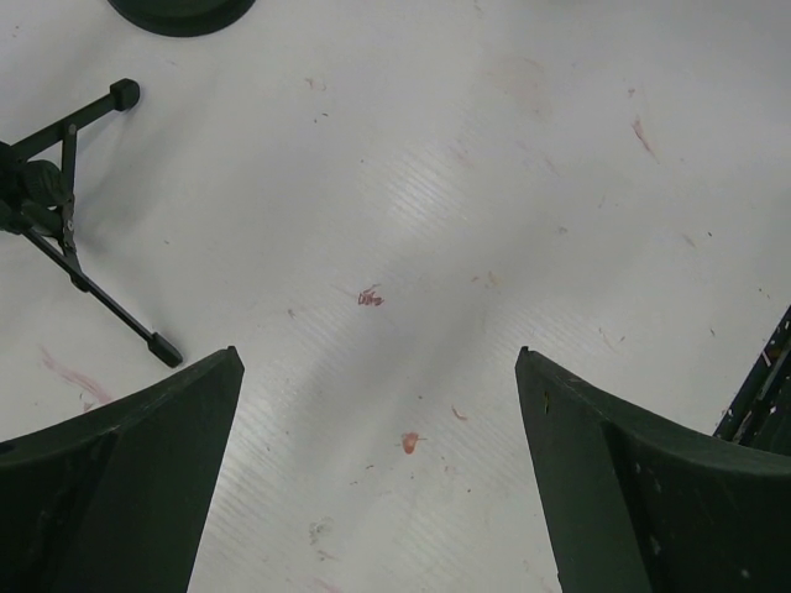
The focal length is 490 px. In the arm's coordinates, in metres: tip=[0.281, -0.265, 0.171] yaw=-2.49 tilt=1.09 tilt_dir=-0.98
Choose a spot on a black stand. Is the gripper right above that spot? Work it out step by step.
Black stand: pixel (37, 192)
Where the gripper would land: (361, 386)
Gap right in the image ≈ -0.155 m
Gap up in the image ≈ 0.085 m
Image right, in the arm's axes = (cos(yaw), sin(yaw)) = (cos(-2.49), sin(-2.49)) = (-0.795, -0.606)
Image up, in the arm's axes = (-sin(yaw), cos(yaw)) = (0.606, -0.795)
Move = gap right × image right + gap up × image up = -0.155 × (-0.795, -0.606) + 0.085 × (0.606, -0.795) = (0.175, 0.026) m
New position = tip + move = (0.281, -0.265) + (0.175, 0.026) = (0.456, -0.239) m
Length of the move = √(0.175² + 0.026²) = 0.177 m
Lined up (within 0.02 m)? 0.177 ≥ 0.02, so no
